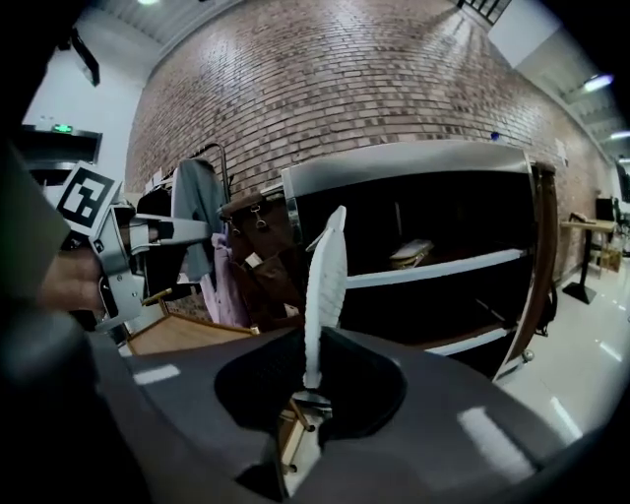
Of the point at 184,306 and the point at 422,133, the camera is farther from the point at 184,306.
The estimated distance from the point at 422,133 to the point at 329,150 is 55.8 centimetres.
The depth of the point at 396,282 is 34.9 centimetres.
